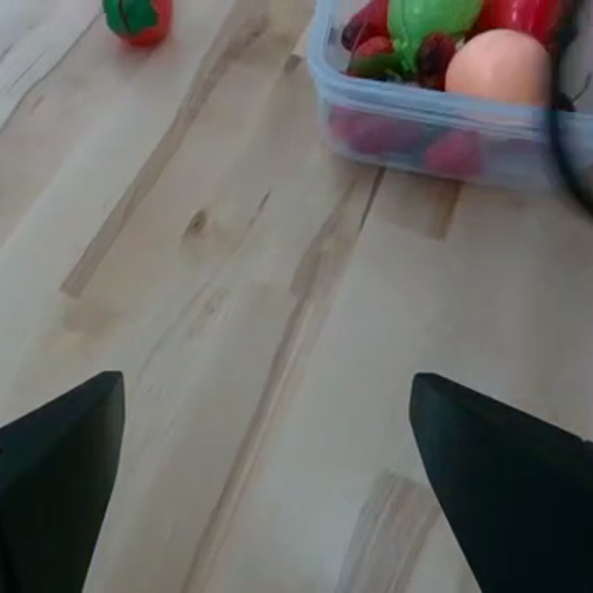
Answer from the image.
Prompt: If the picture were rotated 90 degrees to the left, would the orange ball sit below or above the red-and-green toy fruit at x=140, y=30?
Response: above

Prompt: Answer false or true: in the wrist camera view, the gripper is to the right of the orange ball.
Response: false

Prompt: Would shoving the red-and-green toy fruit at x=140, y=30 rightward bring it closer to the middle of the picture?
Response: yes

